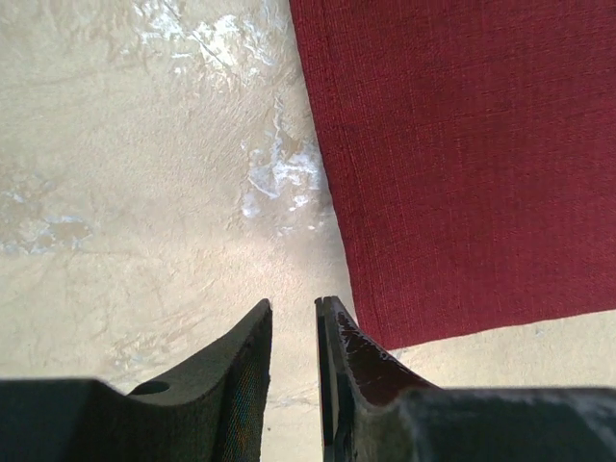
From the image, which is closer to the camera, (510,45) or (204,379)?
(204,379)

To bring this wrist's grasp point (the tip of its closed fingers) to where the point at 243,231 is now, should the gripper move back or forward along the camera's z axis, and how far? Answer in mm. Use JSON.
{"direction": "forward", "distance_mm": 27}

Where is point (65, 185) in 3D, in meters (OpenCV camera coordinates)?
(-0.095, -0.018, 0.165)

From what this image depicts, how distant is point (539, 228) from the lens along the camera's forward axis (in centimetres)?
17.0

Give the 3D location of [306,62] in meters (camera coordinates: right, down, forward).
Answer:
(0.000, -0.055, 0.136)

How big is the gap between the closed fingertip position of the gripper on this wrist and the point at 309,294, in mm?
48

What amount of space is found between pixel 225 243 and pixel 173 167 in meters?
0.039

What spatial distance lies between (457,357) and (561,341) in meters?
0.054

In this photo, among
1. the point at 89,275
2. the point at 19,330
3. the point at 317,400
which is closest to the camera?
the point at 89,275

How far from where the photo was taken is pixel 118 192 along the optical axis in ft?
0.545

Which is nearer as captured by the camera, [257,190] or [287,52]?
[287,52]

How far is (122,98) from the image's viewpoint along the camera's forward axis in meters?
0.145

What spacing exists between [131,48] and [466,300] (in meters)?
0.172

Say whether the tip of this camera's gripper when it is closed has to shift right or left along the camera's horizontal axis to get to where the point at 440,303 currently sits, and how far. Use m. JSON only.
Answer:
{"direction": "right", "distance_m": 0.066}

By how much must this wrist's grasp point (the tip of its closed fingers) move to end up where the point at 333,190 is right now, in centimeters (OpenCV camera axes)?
(1.3, -4.3, 1.5)

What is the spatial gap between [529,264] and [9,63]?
21.5cm

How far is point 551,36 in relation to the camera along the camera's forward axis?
12.8 centimetres

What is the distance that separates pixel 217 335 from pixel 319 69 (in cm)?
14.1

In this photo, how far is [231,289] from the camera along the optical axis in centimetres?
19.5

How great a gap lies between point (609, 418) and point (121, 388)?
260 millimetres

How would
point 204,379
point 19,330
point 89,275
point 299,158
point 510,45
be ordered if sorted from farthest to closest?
point 19,330 → point 89,275 → point 299,158 → point 510,45 → point 204,379

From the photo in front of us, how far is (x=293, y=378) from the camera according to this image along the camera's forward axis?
0.766 ft

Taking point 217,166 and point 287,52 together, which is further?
point 217,166

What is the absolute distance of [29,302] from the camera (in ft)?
0.665

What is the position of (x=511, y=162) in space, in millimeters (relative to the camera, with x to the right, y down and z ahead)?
(77, -26, 153)

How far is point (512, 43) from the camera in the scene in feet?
0.427

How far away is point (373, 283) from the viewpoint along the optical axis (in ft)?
0.621
